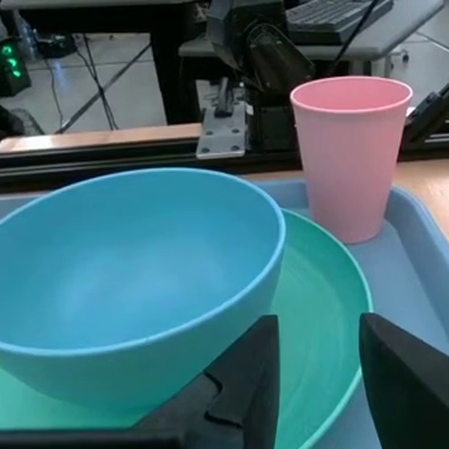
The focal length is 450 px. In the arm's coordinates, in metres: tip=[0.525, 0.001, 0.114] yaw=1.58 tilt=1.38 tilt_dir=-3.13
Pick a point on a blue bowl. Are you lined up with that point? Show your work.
Blue bowl: pixel (112, 282)
Going straight down, the gripper lands: below the picture
Offset right in the picture ~ -0.111 m
Offset up in the picture ~ 0.135 m
Picture right, in the arm's axes = (cos(yaw), sin(yaw)) = (cos(1.58), sin(1.58)) = (-0.009, 1.000)
Picture up, in the arm's axes = (-sin(yaw), cos(yaw)) = (-1.000, -0.009)
Move = offset right * picture right + offset up * picture up = -0.111 * (-0.009, 1.000) + 0.135 * (-1.000, -0.009) = (-0.134, -0.112) m
Goal = tip + move = (0.525, 0.001) + (-0.134, -0.112) = (0.391, -0.111) m
Distance to move = sqrt((-0.134)**2 + (-0.112)**2) = 0.175 m
Lined up (within 0.02 m)? 0.175 >= 0.02, so no
